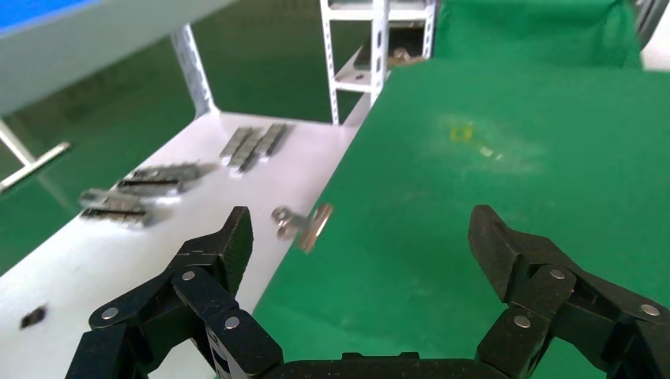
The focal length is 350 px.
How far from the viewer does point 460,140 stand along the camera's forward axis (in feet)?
1.70

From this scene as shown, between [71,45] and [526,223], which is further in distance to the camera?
[526,223]

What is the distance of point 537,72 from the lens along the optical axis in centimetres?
65.5

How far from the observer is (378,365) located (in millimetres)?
72

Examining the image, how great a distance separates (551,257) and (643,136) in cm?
54.4

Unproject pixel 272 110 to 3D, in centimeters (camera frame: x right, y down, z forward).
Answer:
(-40.8, -53.6, 220.4)

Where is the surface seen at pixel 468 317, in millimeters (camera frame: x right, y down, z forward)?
(125, 116, 321)

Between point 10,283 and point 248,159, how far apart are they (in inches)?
16.00

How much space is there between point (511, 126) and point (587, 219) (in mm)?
195

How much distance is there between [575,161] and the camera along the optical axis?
0.47m

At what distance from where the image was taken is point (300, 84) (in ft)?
7.94

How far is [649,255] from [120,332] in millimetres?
469

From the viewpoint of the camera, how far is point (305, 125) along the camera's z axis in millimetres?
794

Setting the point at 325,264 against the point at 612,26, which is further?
the point at 612,26

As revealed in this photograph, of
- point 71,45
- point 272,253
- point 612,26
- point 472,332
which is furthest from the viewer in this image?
point 612,26

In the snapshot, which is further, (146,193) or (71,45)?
(146,193)

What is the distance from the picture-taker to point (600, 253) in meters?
0.36

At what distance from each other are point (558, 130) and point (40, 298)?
0.78 metres

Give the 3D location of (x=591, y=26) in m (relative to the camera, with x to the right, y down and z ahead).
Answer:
(0.825, -0.541, 1.100)

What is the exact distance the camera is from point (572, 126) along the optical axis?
20.71 inches

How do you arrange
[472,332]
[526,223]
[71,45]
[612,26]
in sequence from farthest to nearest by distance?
[612,26]
[526,223]
[472,332]
[71,45]

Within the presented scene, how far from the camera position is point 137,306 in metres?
0.10

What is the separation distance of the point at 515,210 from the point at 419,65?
16.18 inches
